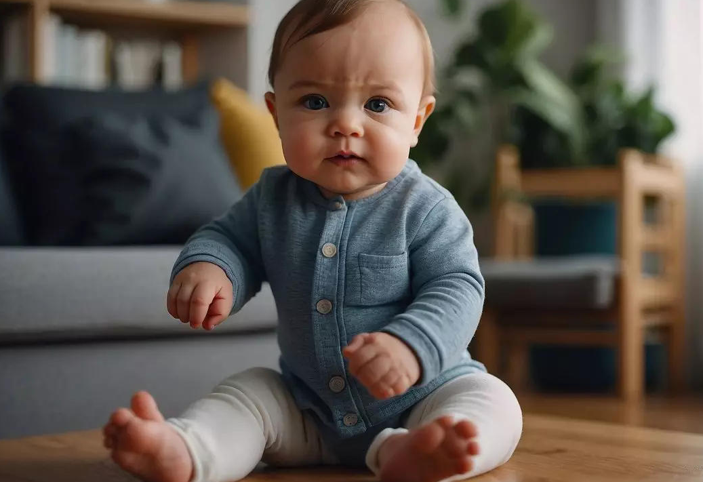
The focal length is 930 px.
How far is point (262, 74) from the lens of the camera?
308 cm

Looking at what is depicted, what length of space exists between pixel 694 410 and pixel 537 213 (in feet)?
2.99

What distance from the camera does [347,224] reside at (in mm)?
1049

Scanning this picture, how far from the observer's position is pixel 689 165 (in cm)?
305

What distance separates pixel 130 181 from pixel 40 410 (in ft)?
1.87

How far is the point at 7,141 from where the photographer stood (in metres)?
2.00

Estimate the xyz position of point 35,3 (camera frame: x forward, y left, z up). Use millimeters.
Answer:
(2711, 923, 693)

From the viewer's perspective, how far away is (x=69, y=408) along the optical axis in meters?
1.43

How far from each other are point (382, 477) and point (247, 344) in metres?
0.75

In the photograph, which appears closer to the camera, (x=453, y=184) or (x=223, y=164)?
(x=223, y=164)

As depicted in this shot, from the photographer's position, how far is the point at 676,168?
113 inches

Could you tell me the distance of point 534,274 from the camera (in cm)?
247

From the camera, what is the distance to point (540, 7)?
358 cm

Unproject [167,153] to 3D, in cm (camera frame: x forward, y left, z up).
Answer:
(187, 37, 18)

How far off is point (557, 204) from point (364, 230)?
6.84ft

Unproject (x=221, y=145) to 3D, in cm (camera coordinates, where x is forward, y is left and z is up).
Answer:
(209, 29, 21)

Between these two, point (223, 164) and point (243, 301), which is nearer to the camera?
point (243, 301)

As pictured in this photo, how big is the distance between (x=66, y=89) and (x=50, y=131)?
5.5 inches

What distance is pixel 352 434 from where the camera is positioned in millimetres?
1027

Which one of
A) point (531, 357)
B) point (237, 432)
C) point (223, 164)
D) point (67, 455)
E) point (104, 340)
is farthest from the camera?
point (531, 357)

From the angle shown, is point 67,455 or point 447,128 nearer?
point 67,455

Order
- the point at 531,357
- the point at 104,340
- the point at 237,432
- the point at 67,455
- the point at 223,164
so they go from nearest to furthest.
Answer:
the point at 237,432, the point at 67,455, the point at 104,340, the point at 223,164, the point at 531,357

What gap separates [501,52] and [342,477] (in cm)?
225
